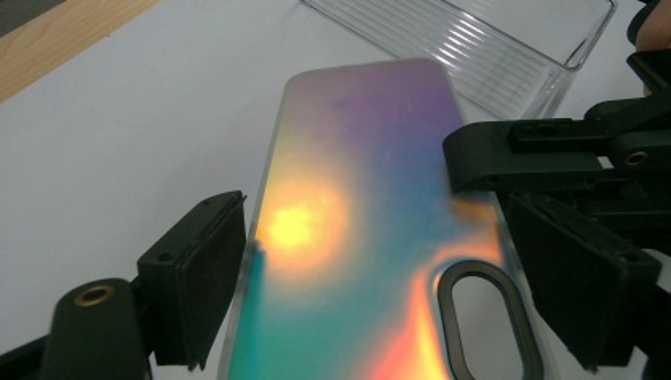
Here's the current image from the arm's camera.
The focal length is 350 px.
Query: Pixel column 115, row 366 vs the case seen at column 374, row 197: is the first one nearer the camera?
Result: Yep
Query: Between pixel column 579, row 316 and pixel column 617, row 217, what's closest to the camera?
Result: Pixel column 579, row 316
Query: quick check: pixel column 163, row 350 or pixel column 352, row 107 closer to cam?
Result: Pixel column 163, row 350
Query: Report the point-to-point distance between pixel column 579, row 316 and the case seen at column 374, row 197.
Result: 5.0 cm
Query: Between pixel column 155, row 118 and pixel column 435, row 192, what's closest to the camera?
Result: Pixel column 435, row 192
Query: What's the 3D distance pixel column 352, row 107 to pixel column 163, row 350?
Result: 7.6 cm
